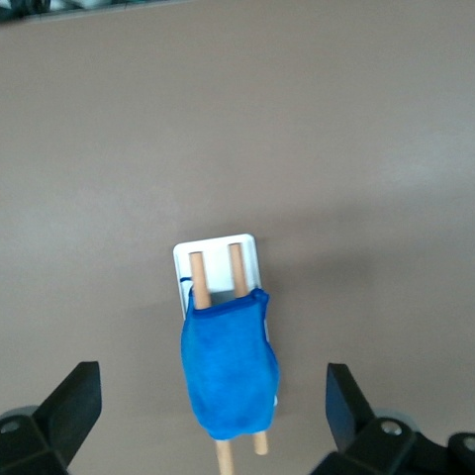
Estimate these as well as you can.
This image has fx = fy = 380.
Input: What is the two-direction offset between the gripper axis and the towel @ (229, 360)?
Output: You'd move 1 millimetre right and 80 millimetres down.
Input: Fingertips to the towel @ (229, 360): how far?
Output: 238 millimetres, roughly.
